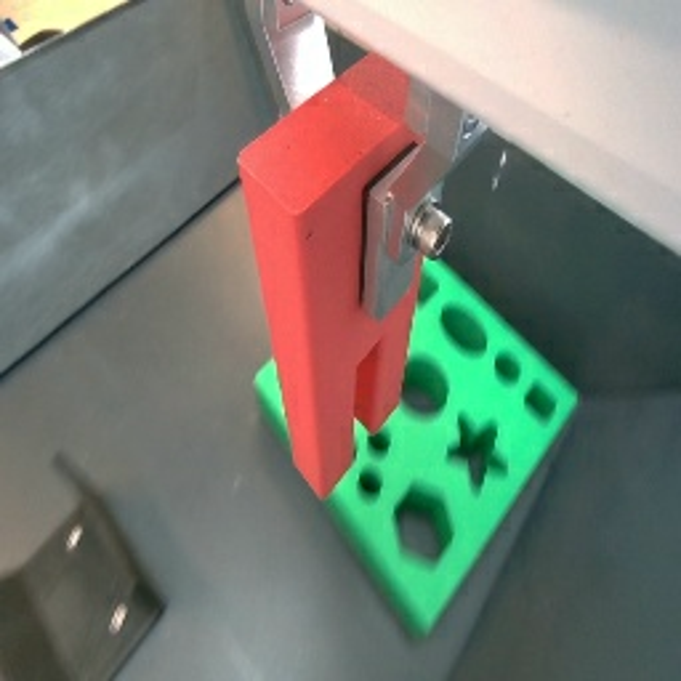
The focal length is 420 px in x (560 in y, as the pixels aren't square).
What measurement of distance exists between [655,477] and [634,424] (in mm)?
58

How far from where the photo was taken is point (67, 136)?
1.633 ft

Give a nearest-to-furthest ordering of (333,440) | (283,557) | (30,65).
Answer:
(333,440) < (283,557) < (30,65)

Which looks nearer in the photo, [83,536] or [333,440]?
[333,440]

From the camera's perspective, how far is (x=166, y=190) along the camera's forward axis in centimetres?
55.5

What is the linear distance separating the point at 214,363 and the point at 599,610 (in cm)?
40.2

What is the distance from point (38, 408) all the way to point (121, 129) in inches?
10.82

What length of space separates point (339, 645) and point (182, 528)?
17.0 centimetres

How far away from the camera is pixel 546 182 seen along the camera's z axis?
0.413 meters

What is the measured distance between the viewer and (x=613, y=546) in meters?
0.334

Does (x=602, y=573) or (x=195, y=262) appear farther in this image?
(x=195, y=262)

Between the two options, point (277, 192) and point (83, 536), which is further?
point (83, 536)

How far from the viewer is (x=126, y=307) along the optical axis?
0.512 m

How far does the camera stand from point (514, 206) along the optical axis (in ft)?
1.452

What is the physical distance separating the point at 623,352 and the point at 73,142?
0.646 meters

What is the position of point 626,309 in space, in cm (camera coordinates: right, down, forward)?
(28.6, -2.2, 40.1)

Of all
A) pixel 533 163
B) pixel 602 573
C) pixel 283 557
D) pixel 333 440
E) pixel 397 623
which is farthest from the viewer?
pixel 533 163

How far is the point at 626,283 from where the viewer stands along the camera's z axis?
0.393 meters

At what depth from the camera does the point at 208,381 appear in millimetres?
470

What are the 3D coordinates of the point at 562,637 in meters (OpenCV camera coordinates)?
(0.175, 0.170, 0.313)

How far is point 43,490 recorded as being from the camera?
0.415 m

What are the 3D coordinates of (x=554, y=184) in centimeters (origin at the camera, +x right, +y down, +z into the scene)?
(22.0, -11.6, 40.9)

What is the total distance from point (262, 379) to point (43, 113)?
1.191 ft
